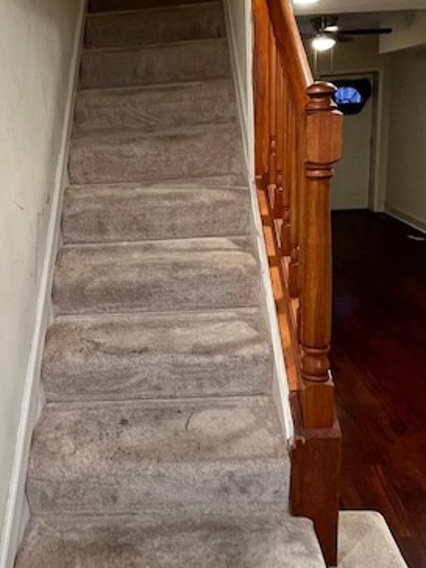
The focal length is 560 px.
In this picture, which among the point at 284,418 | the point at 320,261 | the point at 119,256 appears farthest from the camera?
the point at 119,256

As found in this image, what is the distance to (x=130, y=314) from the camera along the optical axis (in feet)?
6.31

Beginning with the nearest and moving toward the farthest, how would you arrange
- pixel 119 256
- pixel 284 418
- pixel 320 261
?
pixel 320 261 → pixel 284 418 → pixel 119 256

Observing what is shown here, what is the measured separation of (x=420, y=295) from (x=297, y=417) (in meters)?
3.28

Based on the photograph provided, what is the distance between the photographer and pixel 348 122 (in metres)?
7.01

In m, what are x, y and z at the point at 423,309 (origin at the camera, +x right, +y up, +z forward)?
(1.51, -0.17, 4.23)

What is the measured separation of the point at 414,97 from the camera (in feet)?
20.5

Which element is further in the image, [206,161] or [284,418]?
[206,161]

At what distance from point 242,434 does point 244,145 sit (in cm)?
122

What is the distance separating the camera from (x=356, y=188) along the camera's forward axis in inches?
286

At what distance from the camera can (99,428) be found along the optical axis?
165 centimetres

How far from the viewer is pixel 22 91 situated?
169cm

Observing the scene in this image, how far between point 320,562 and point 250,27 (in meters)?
1.72

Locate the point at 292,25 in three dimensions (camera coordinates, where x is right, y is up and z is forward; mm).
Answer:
(209, 704, 1502)

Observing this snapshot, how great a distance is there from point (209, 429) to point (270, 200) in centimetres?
83

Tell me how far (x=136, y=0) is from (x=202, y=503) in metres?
2.64

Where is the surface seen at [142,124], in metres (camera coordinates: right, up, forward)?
(-0.33, 0.73, 2.46)

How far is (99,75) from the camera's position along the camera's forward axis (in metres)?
2.61

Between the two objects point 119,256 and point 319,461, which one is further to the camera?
point 119,256

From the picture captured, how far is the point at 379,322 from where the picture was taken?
399 centimetres

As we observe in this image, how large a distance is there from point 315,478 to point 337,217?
18.6ft

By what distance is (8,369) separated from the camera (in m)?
1.47
